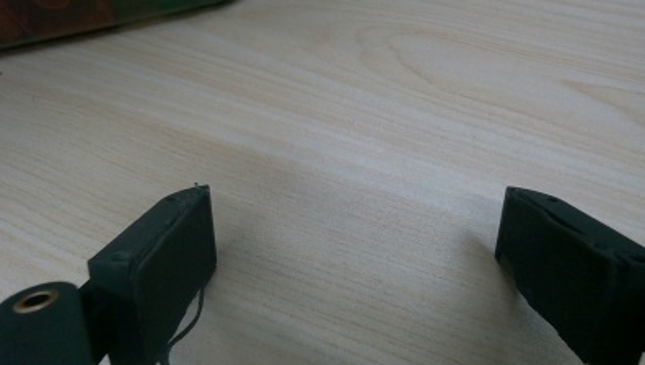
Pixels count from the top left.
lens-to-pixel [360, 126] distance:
12.4 centimetres
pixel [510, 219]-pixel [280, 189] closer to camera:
pixel [510, 219]
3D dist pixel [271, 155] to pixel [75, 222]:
6.3 centimetres
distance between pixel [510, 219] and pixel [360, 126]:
5.8 centimetres
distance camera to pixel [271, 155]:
11.9 centimetres
